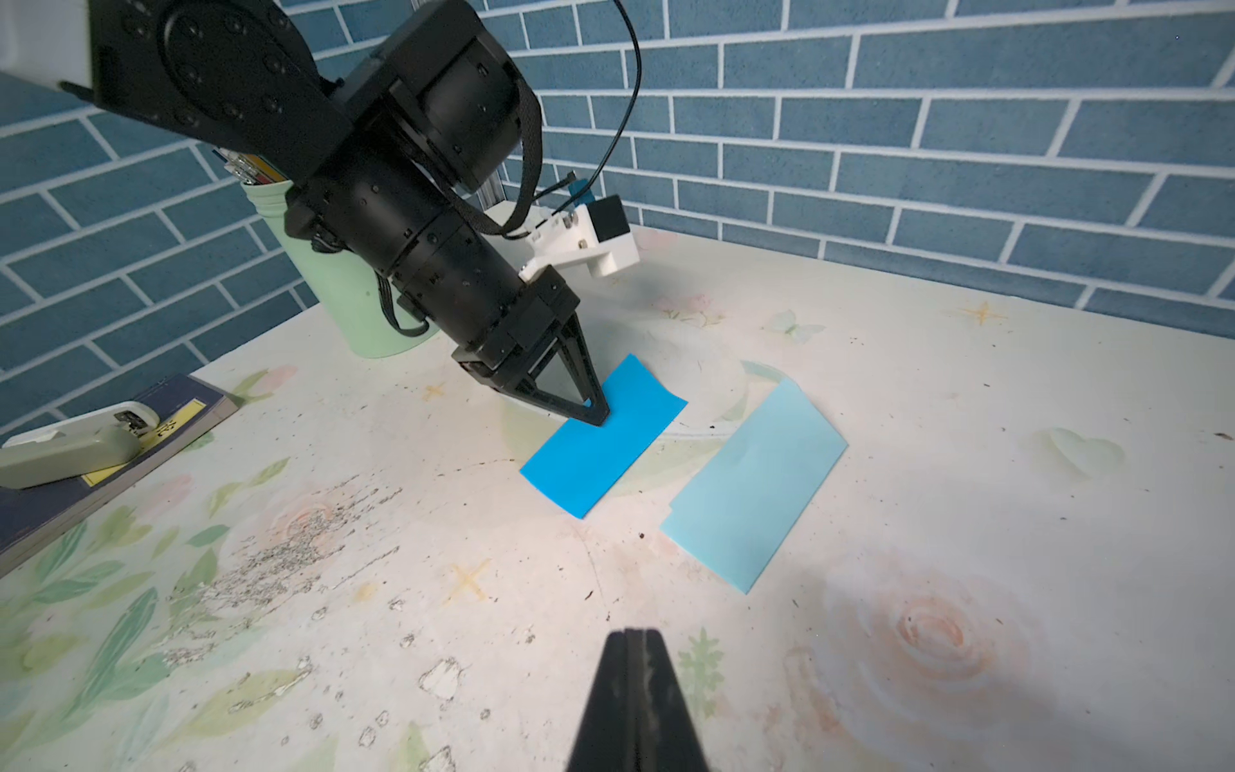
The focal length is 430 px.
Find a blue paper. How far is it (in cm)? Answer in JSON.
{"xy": [585, 457], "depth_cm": 29.9}
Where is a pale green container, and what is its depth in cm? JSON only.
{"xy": [341, 280], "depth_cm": 38.9}
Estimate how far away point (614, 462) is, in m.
0.30
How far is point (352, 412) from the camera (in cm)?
38.5
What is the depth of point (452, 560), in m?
0.27
